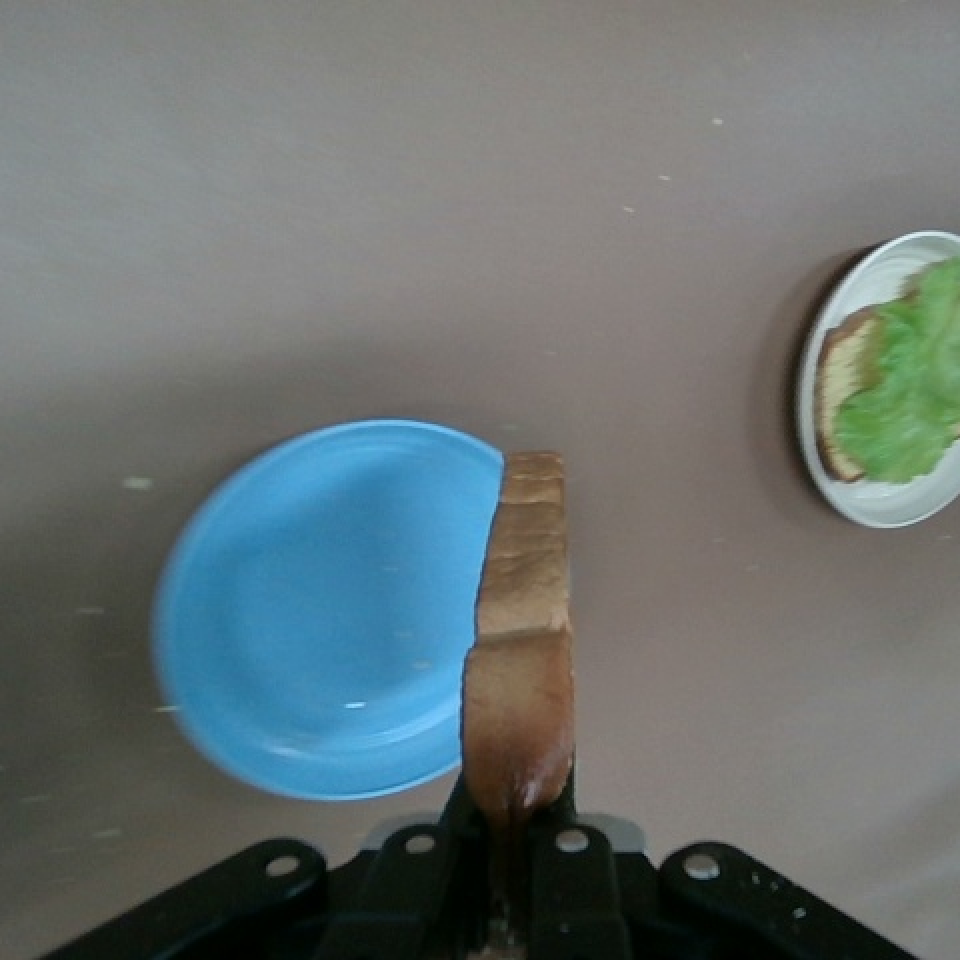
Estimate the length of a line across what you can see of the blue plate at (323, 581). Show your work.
True size: about 18.7 cm
Edges: (290, 795), (345, 427)
Apparent size = sqrt((345 - 290)^2 + (795 - 427)^2) = 372 px
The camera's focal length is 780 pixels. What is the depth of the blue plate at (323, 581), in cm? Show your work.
Depth = focal length * true size / apparent size = 780 * 18.7 / 372 = 39.2 cm
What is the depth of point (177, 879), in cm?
39.2
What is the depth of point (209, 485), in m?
0.357
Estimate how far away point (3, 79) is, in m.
0.292
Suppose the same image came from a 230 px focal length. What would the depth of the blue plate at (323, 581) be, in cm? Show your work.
Depth = focal length * true size / apparent size = 230 * 18.7 / 372 = 11.6 cm
